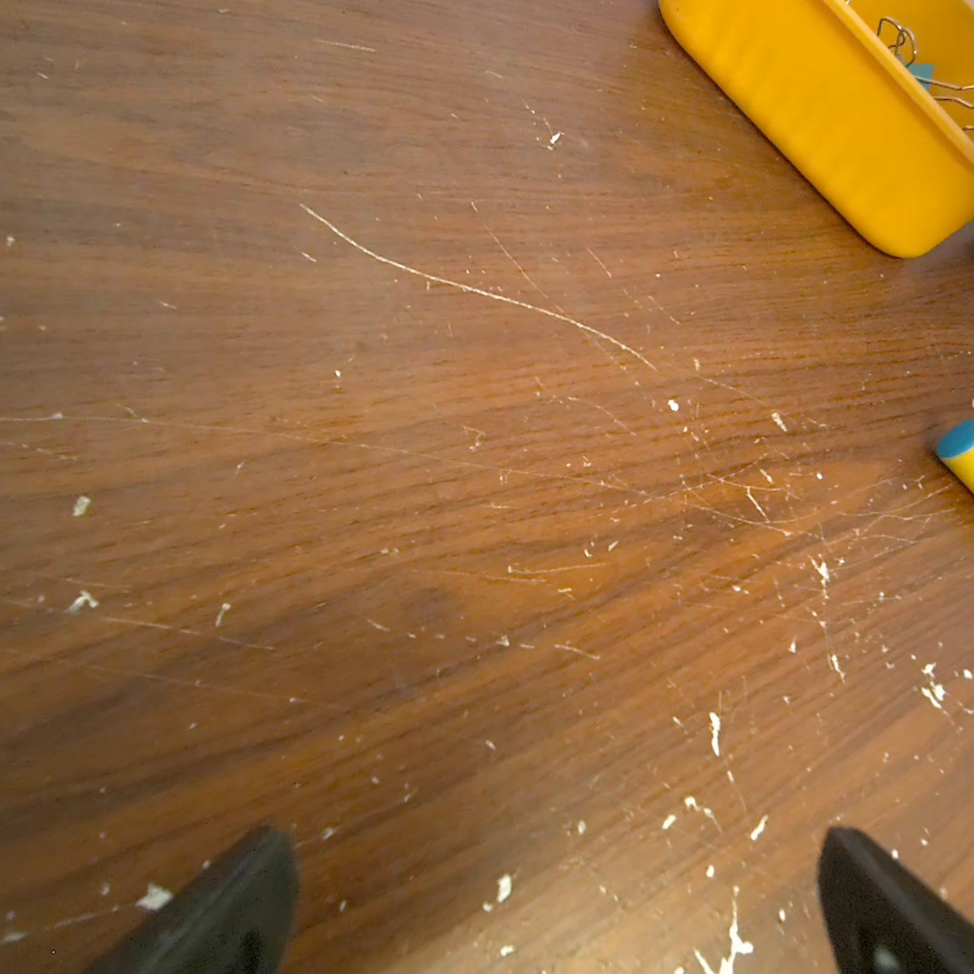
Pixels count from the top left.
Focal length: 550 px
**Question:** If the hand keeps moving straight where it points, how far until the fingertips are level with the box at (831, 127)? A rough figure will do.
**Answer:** around 0.31 m

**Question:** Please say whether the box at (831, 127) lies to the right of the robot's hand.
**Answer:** yep

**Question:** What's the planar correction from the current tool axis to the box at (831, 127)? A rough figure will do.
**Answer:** right by 0.16 m; up by 0.14 m

